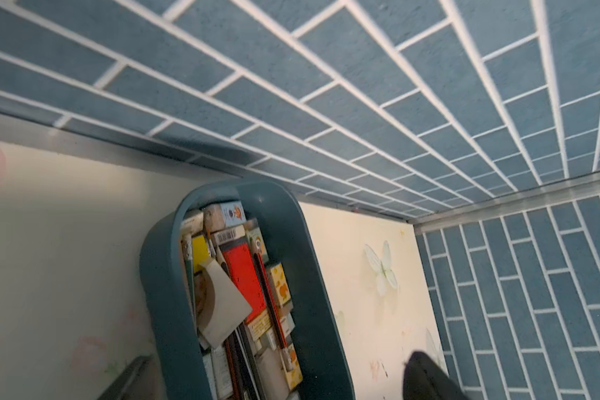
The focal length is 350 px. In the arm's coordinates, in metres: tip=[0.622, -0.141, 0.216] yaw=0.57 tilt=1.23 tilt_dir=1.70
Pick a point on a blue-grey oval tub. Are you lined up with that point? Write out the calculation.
Blue-grey oval tub: at (169, 313)
Spot straight below the gripper: (15, 377)
Error right in the image ≈ 0.069 m
Error up in the image ≈ 0.037 m
Image right, in the arm's axes = (cos(yaw), sin(yaw)) = (cos(0.57), sin(0.57)) = (0.842, 0.540)
Image up, in the arm's axes = (-sin(yaw), cos(yaw)) = (-0.540, 0.842)
Move = error right * image right + error up * image up = 0.069 * (0.842, 0.540) + 0.037 * (-0.540, 0.842) = (0.038, 0.068) m
New position = tip + move = (0.622, -0.141) + (0.038, 0.068) = (0.660, -0.073) m
Distance to move = sqrt(0.038^2 + 0.068^2) = 0.078 m
Lined up (within 0.02 m)? 0.078 >= 0.02, so no
